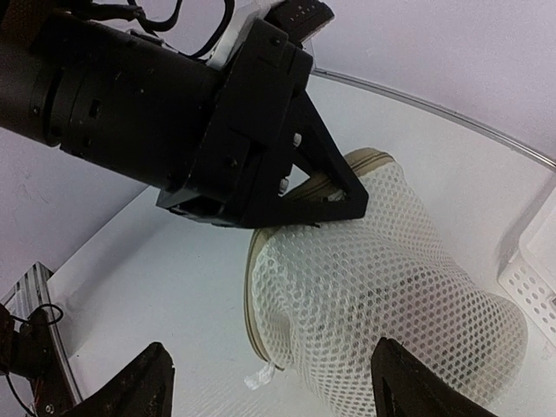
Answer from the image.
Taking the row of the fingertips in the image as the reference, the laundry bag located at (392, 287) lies above it.
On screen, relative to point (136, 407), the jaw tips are higher.
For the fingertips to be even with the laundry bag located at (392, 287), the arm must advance 1.5 in.
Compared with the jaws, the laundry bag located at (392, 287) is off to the right.
